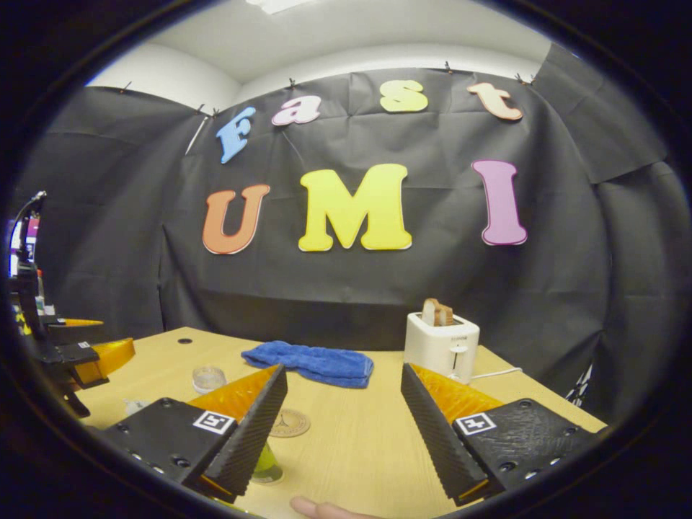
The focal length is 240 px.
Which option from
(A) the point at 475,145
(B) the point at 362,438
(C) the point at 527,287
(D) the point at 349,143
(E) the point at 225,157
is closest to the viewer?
(B) the point at 362,438

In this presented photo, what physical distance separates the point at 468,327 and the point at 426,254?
27.5 cm

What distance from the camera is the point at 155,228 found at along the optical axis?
860 millimetres

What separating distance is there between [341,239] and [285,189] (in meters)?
0.32

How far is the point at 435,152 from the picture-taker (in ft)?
2.10

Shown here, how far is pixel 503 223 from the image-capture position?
52.6 cm

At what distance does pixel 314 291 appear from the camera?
679 millimetres

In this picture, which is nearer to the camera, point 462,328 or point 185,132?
point 462,328

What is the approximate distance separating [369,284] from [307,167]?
511 millimetres

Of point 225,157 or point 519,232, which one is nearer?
point 519,232

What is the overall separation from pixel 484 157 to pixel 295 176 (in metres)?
0.65

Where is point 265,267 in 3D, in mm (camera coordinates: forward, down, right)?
(739, 30, -268)

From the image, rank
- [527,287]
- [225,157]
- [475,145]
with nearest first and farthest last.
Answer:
[527,287], [475,145], [225,157]

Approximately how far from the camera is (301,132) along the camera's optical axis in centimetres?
81.1

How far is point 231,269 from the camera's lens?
0.78m

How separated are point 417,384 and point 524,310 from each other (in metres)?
0.62

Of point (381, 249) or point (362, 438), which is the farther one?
point (381, 249)

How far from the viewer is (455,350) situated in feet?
1.17

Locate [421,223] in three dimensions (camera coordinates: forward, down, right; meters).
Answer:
(0.617, -0.116, 0.210)

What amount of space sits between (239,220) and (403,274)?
2.081 ft

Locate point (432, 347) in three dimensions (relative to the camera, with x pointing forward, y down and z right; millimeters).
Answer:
(377, 184, 160)

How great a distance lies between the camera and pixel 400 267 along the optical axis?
62.3cm

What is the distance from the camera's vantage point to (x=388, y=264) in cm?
63.4
